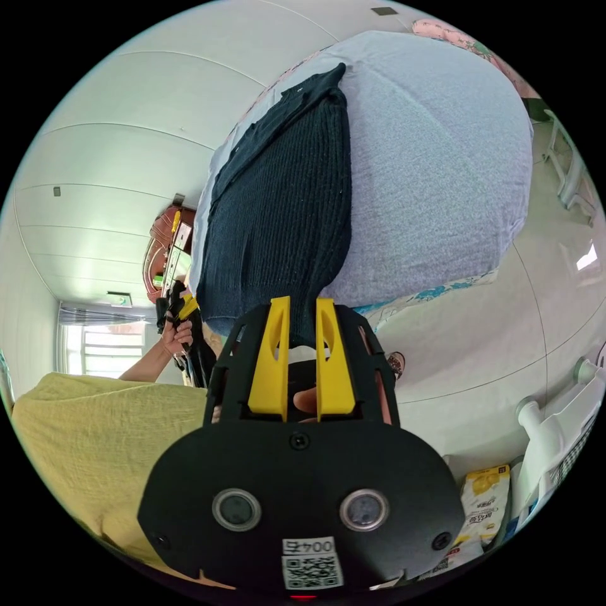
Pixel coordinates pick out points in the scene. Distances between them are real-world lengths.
- how far between the point at column 443, row 211 and the point at column 384, row 295
- Looks like 9.8 cm.
- Find the depth of the point at column 384, row 295.
- Its depth is about 15.7 cm.
- Estimate the real-world distance between the point at column 358, row 179 and the point at column 398, row 348.
- The distance is about 108.4 cm.
- Find the depth of the point at column 398, row 348.
- Around 101.3 cm.
